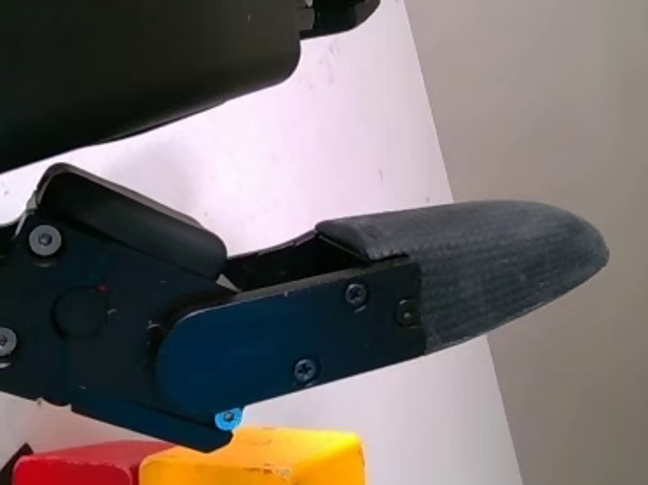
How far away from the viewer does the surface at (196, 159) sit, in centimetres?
Around 30.3 cm.

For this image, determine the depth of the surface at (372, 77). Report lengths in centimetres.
52.0 cm from the camera.

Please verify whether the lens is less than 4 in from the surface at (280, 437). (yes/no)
no

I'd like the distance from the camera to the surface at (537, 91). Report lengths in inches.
About 24.1 in.

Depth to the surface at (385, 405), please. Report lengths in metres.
It's about 0.497 m away.

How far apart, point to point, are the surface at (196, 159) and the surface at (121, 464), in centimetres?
Approximately 15.5 cm.

